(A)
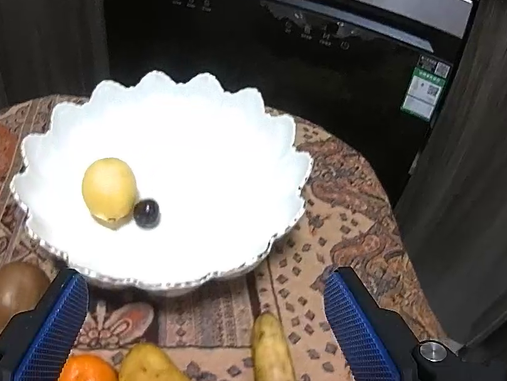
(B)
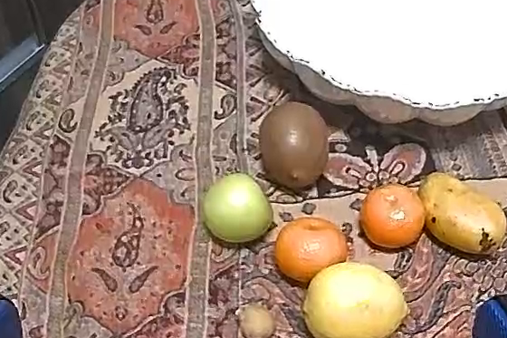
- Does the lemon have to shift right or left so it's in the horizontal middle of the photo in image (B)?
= left
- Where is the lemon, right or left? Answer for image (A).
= left
